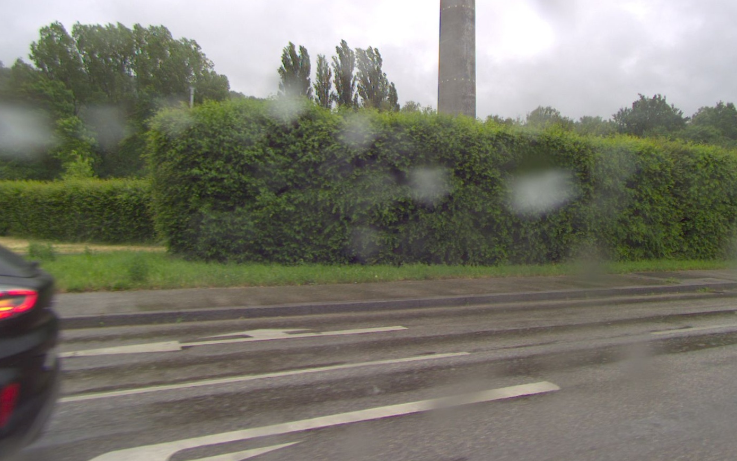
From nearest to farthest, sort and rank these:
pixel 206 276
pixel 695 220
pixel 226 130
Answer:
pixel 206 276, pixel 226 130, pixel 695 220

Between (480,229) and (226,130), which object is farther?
(480,229)

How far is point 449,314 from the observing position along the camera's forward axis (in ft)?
45.2

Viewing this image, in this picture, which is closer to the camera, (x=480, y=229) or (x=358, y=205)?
(x=358, y=205)

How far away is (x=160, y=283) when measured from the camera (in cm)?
955

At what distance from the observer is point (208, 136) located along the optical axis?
12.8m

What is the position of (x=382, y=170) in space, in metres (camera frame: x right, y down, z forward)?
(0.36, -1.48, 13.32)

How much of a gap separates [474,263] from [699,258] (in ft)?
27.1

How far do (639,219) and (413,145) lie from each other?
27.8 feet

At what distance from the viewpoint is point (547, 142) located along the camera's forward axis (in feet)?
47.7

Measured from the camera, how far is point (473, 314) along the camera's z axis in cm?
1397

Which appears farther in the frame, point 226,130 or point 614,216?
point 614,216

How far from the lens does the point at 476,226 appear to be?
1405 cm

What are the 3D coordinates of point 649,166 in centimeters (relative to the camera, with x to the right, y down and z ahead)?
(887, -194, 1638)

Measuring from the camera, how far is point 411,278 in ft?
38.0

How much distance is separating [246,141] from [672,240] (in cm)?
1419

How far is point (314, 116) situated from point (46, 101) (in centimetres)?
8010

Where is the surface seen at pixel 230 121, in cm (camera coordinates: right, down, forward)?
(-336, -254, 1261)

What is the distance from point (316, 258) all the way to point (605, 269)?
787 centimetres

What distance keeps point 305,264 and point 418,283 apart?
9.53 feet

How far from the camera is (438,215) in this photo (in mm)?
13530

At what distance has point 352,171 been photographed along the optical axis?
12977 mm

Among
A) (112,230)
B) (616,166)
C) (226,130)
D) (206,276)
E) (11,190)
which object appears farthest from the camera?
(11,190)
